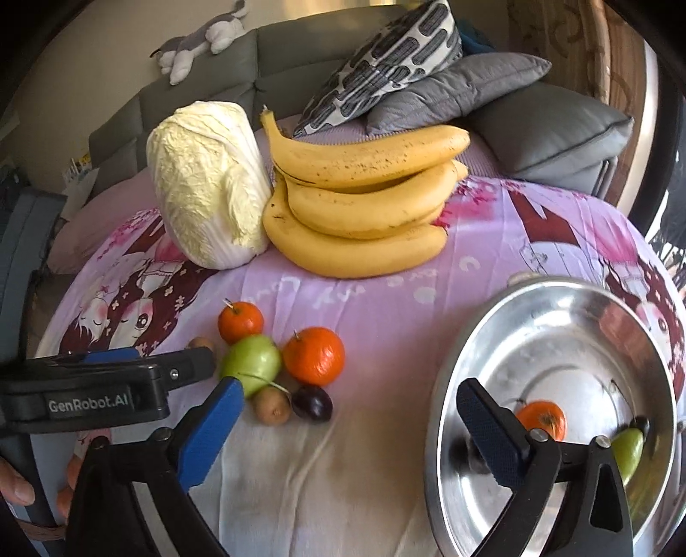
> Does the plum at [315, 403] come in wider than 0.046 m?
no
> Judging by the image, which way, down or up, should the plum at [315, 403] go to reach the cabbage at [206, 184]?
up
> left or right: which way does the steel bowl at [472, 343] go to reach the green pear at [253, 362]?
left
